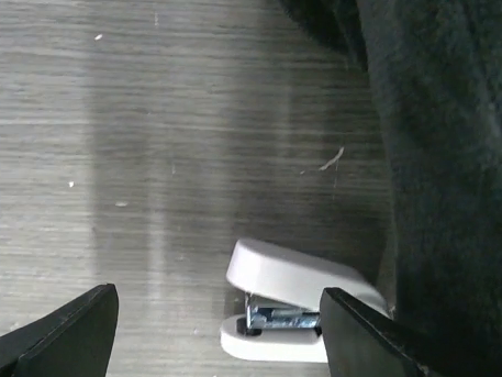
[request] Left or right of the claw is the small white stapler located at (281, 280)?
[reply] right
[request] Along the line the hand is pointing, how far ahead of the fingertips does the small white stapler located at (281, 280) lie?
[reply] 1.2 centimetres
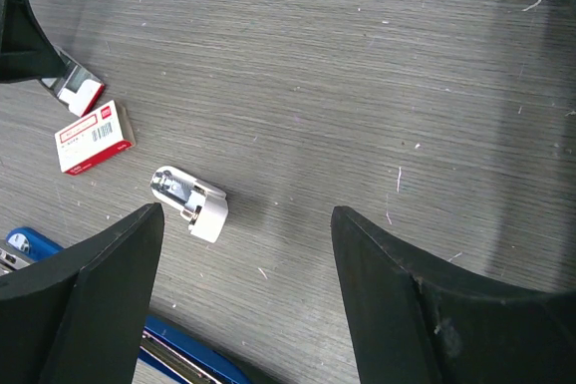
[request] Left or right of the claw is the red-and-white cardboard box located at (101, 135)?
[reply] left
[request] Along the line the hand is pointing, how far ahead of the fingertips does the red-and-white cardboard box located at (101, 135) lie?
[reply] 14.6 centimetres
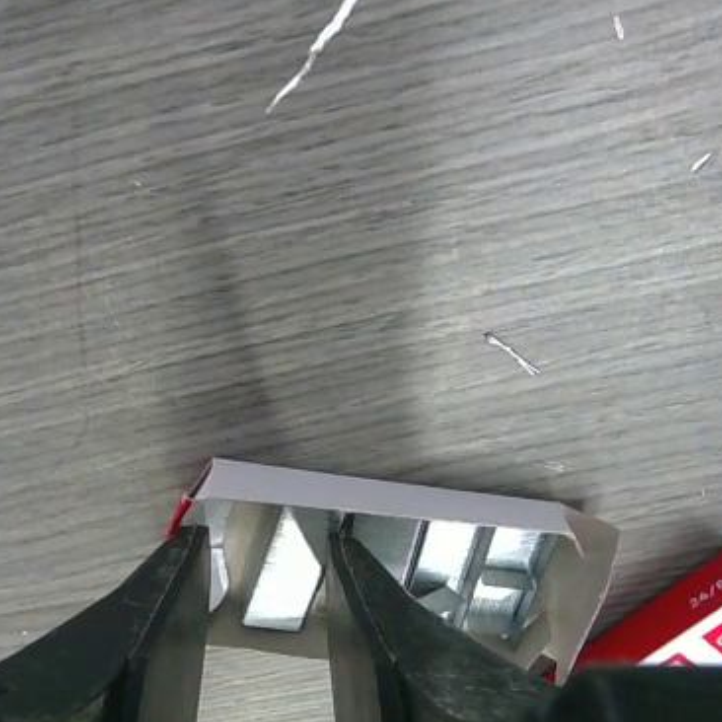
[request] Left or right of the claw is the red-and-white cardboard box located at (721, 616)?
[reply] right
